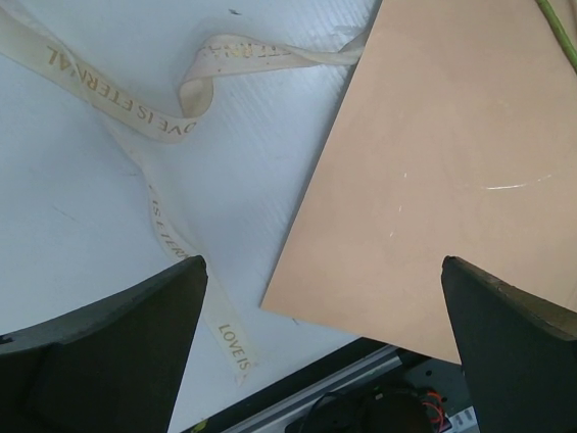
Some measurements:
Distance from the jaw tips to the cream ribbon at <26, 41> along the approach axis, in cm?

15.1 centimeters or so.

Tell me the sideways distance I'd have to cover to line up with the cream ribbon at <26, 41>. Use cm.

Should be 17.9 centimeters left.

